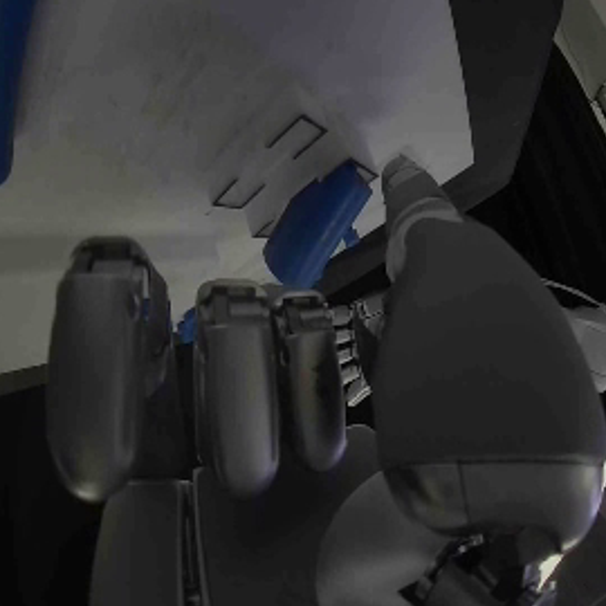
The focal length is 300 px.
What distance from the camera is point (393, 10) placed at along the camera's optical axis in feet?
0.276

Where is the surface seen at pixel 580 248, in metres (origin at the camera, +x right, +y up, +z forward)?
(1.101, 0.144, 0.865)

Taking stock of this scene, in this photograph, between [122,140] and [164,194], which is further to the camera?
[164,194]

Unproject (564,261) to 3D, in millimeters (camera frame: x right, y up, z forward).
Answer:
(1052, 105, 918)

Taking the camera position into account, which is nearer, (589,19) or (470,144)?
(470,144)

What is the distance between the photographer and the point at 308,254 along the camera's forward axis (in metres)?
0.150

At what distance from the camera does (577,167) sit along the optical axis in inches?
31.97

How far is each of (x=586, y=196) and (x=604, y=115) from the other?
0.313 metres

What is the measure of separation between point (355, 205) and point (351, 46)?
0.207ft

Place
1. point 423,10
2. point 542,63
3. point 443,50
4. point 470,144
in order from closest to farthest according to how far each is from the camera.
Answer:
point 423,10
point 443,50
point 542,63
point 470,144

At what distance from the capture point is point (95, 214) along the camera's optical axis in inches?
4.63

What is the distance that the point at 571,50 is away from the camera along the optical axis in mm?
715

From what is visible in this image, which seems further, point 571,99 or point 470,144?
point 571,99

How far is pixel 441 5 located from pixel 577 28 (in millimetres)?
1355

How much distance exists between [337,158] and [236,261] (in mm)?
142

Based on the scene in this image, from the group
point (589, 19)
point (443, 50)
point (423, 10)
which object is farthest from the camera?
point (589, 19)

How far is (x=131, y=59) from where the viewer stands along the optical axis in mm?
67

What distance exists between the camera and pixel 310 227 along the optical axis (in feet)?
0.475

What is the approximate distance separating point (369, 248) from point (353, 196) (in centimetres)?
34.9

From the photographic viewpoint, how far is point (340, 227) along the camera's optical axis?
0.482 feet

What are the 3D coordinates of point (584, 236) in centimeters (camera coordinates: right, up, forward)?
(111.3, 17.8, 84.5)

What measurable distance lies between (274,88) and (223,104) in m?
0.020

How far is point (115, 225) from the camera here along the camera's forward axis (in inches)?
5.19
